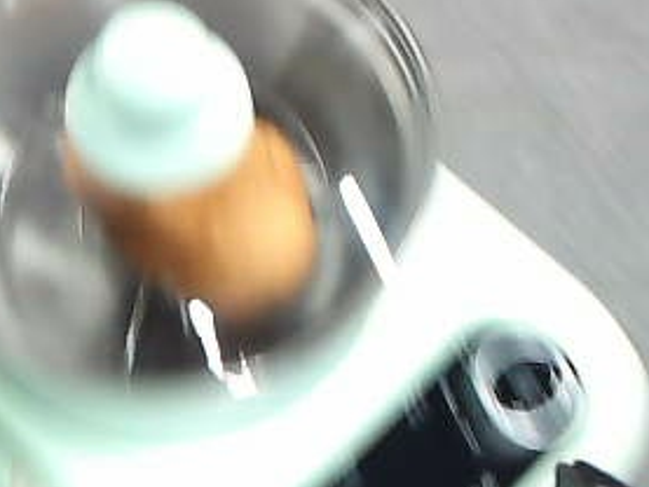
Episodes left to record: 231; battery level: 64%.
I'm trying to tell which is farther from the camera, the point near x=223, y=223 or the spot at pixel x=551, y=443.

the spot at pixel x=551, y=443

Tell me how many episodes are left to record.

There are 231 episodes left to record.

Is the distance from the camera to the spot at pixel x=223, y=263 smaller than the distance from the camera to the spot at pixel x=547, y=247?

yes

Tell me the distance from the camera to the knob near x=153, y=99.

~26.2 centimeters

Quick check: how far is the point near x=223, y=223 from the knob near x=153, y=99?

~4.9 centimeters

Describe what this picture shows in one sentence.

A blurry close-up shows a clear round lid or bowl with a pale mint and orange-brown piece in it, set in a white and mint-green object with a dark panel and a silvery round part, against a grey surface.

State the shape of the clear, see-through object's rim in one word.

Round

